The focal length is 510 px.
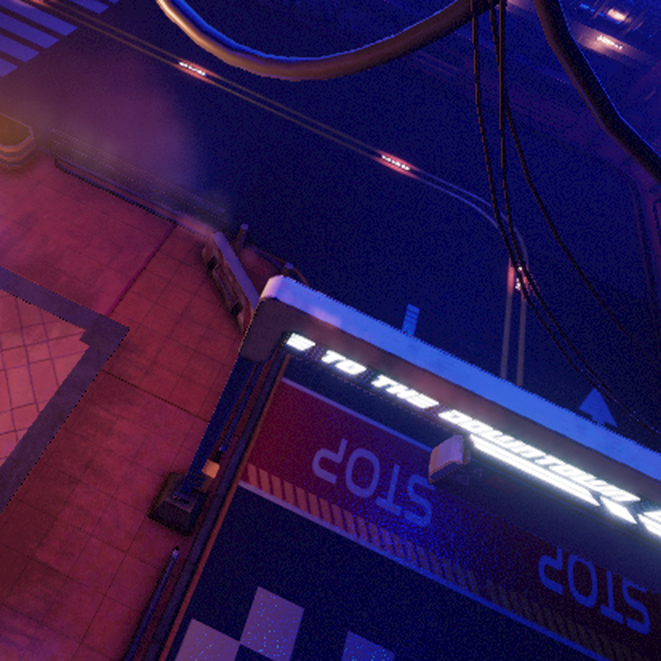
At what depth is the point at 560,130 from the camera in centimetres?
2269

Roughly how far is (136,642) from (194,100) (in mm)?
15160

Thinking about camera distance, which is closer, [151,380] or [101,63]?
[151,380]

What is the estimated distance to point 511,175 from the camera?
2012cm

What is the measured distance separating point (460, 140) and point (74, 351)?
16476mm

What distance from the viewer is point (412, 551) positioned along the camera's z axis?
1128cm

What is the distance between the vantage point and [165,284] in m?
12.1

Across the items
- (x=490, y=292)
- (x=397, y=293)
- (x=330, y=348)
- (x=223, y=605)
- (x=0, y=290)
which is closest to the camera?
(x=330, y=348)

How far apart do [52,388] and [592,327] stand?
50.5ft

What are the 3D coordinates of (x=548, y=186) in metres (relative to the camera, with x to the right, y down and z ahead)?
(8.32, -5.69, 20.54)

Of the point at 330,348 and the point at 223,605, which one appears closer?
the point at 330,348

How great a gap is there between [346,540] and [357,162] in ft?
39.2

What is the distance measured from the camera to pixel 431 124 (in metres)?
20.2

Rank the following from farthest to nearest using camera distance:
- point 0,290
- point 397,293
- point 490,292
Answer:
point 490,292
point 397,293
point 0,290

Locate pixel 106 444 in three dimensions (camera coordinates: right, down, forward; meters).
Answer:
(-4.42, 2.20, 9.85)

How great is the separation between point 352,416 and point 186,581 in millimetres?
4963

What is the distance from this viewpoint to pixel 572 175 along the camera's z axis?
21581 millimetres

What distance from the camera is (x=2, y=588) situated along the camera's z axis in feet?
26.9

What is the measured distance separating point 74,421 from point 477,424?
27.0ft

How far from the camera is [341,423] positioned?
1217 centimetres

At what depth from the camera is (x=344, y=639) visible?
10.0m

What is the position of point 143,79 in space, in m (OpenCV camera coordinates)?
(-6.33, -8.51, 15.93)

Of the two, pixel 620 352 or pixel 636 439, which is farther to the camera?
pixel 620 352
